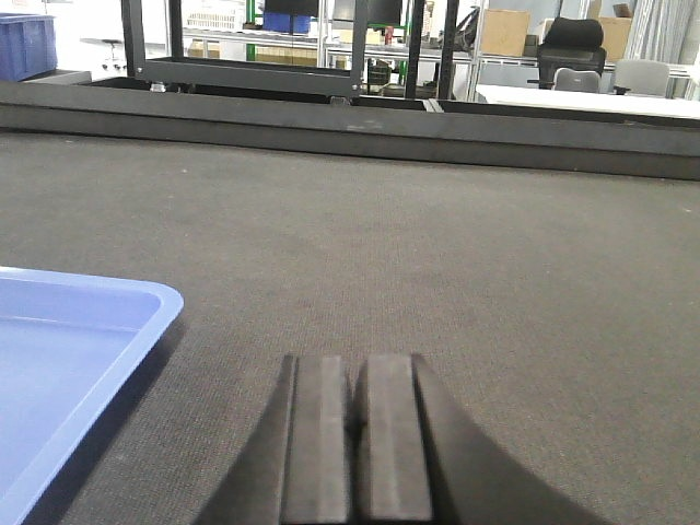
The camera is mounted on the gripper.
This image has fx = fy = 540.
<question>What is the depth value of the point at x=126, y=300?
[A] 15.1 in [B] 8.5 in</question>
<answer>A</answer>
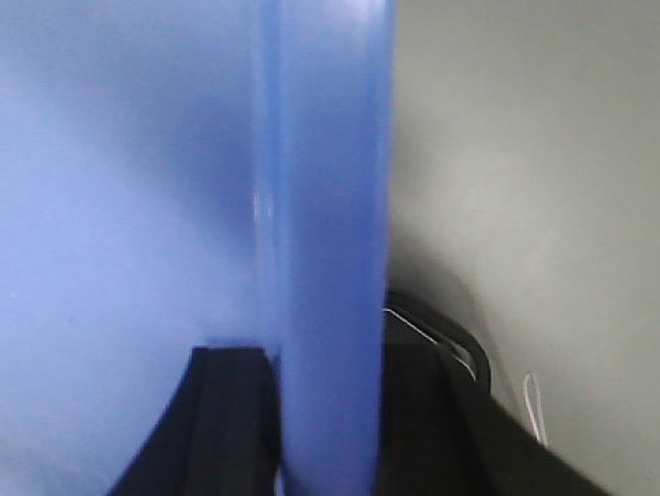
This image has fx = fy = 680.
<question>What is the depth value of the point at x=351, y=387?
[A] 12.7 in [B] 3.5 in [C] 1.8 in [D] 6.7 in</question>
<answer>B</answer>
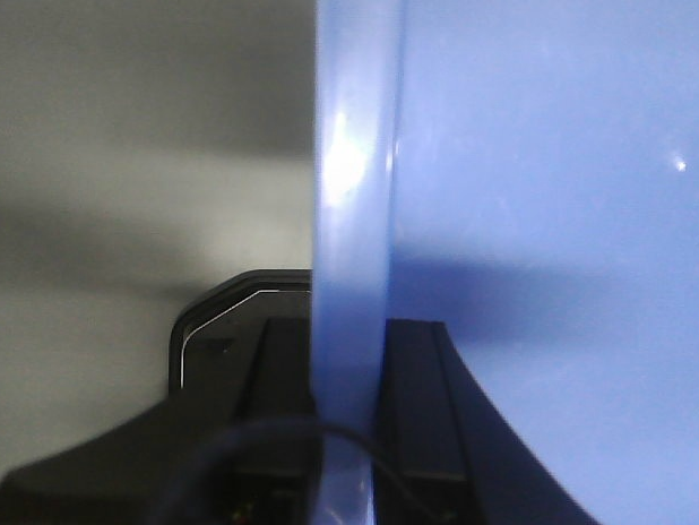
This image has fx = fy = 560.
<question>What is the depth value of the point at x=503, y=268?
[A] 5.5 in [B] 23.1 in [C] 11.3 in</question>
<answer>A</answer>
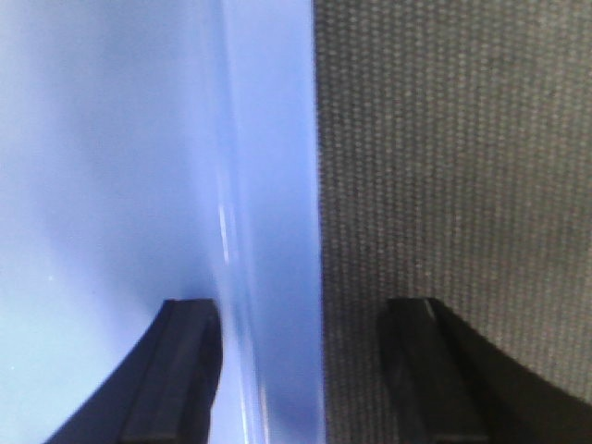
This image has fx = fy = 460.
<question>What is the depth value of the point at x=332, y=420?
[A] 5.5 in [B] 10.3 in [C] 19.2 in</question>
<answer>A</answer>
